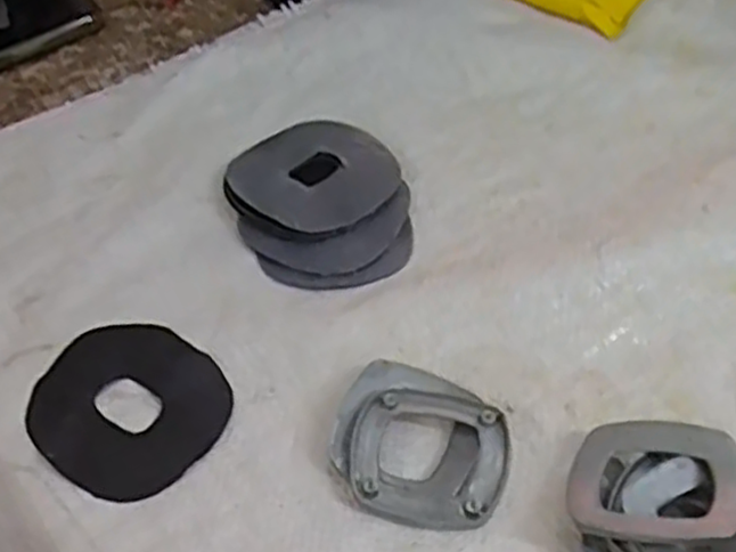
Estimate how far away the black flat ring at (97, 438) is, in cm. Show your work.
Opposite edges: (59, 474), (191, 344)
True size ≈ 7.8 cm
Size in pixels = √((191 − 59)² + (474 − 344)²) = 185 px
Focal length ≈ 830 px
Depth = focal length × true size ÷ size in pixels = 830 × 7.8 ÷ 185 = 35.0 cm
